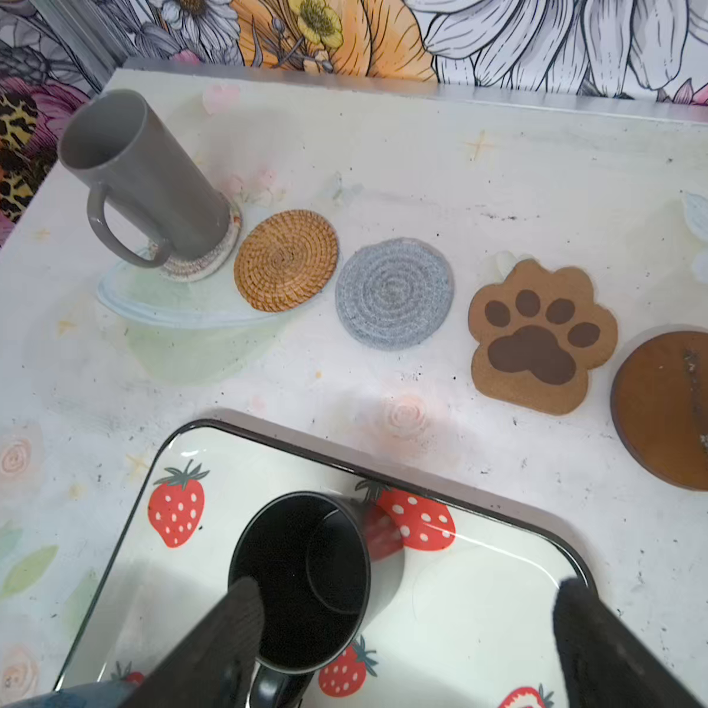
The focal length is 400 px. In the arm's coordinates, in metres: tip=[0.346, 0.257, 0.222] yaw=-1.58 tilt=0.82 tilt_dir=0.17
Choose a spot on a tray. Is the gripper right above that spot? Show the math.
Tray: pixel (470, 606)
Going straight down, the gripper lands at: (455, 548)
Offset right in the image ≈ 0.008 m
Offset up in the image ≈ -0.035 m
Image right, in the arm's axes = (cos(yaw), sin(yaw)) = (cos(-1.58), sin(-1.58)) = (-0.009, -1.000)
Image up, in the arm's axes = (-sin(yaw), cos(yaw)) = (1.000, -0.009)
Move = offset right × image right + offset up × image up = 0.008 × (-0.009, -1.000) + (-0.035) × (1.000, -0.009) = (-0.035, -0.008) m
New position = tip + move = (0.346, 0.257) + (-0.035, -0.008) = (0.311, 0.249) m
Length of the move = √((-0.035)² + (-0.008)²) = 0.036 m
Lined up (within 0.02 m)? 0.036 ≥ 0.02, so no
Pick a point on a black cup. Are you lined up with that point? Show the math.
Black cup: pixel (302, 570)
Going straight down, the gripper lands at: (455, 548)
Offset right in the image ≈ -0.110 m
Offset up in the image ≈ -0.013 m
Image right, in the arm's axes = (cos(yaw), sin(yaw)) = (cos(-1.58), sin(-1.58)) = (-0.009, -1.000)
Image up, in the arm's axes = (-sin(yaw), cos(yaw)) = (1.000, -0.009)
Move = offset right × image right + offset up × image up = -0.110 × (-0.009, -1.000) + (-0.013) × (1.000, -0.009) = (-0.012, 0.110) m
New position = tip + move = (0.346, 0.257) + (-0.012, 0.110) = (0.334, 0.367) m
Length of the move = √((-0.012)² + 0.110²) = 0.111 m
Lined up (within 0.02 m)? 0.111 ≥ 0.02, so no
